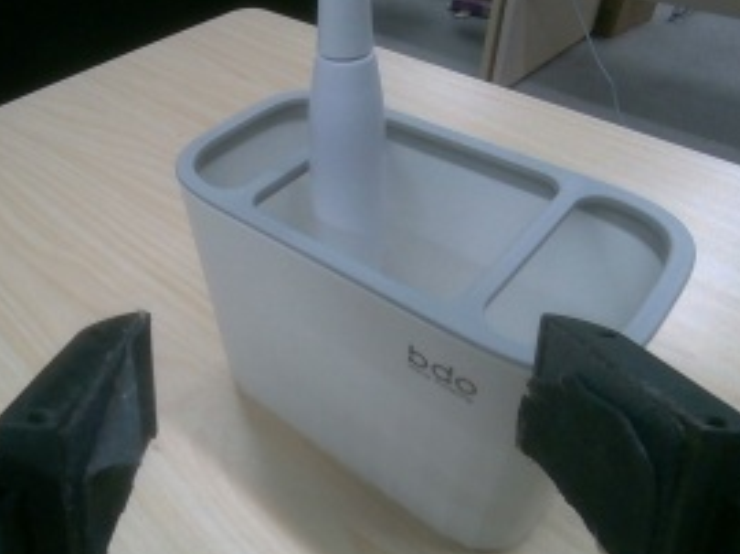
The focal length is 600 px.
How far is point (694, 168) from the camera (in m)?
0.39
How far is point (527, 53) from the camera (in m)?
2.02
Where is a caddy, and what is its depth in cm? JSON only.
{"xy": [420, 352], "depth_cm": 15.6}
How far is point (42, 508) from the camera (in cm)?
6.6
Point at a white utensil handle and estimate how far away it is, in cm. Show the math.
Pixel: (346, 105)
Opposite edges: (311, 111), (382, 111)
Size in pixels = 382 − 311 = 71 px
True size ≈ 2.1 cm
Distance from the camera = focal length × true size / size in pixels = 600 × 2.1 / 71 = 17.7 cm
